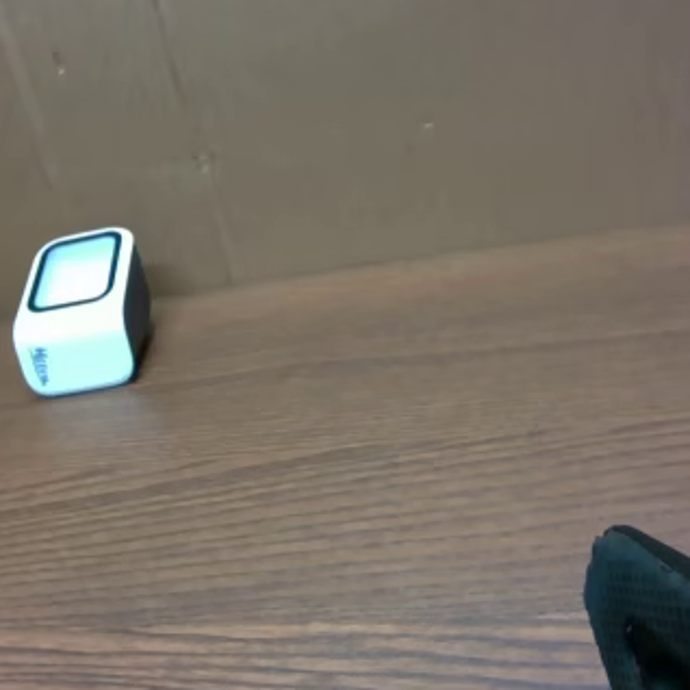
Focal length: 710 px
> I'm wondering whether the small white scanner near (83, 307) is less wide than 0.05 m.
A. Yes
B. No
B. No
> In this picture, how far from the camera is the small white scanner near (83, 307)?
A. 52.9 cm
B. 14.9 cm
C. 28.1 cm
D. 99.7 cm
A. 52.9 cm
